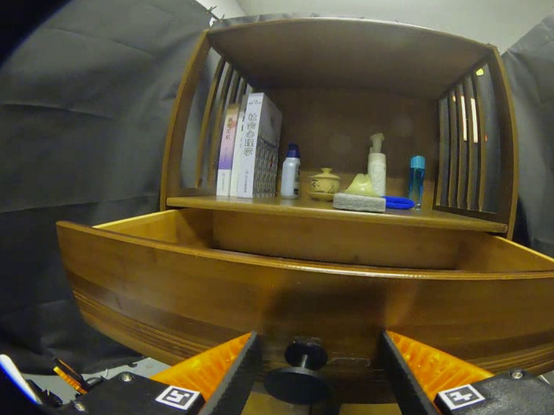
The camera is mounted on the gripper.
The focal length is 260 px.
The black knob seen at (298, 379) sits 0.100 metres from the camera.
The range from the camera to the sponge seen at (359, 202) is 0.324 metres.
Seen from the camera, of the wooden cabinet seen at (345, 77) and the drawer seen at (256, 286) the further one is the wooden cabinet.
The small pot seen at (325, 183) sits 0.548 metres from the camera.
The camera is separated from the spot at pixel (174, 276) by 0.154 metres.
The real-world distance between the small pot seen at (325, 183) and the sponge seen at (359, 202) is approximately 0.230 metres.
